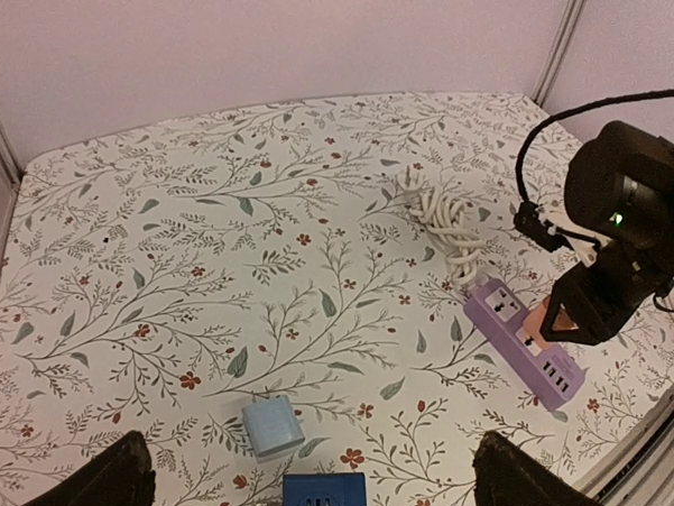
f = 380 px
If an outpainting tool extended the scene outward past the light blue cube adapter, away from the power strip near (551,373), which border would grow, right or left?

left

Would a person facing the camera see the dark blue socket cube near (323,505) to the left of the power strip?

no

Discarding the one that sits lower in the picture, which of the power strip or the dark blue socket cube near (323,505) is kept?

the power strip

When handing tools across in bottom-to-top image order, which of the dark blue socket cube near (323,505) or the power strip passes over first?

the dark blue socket cube

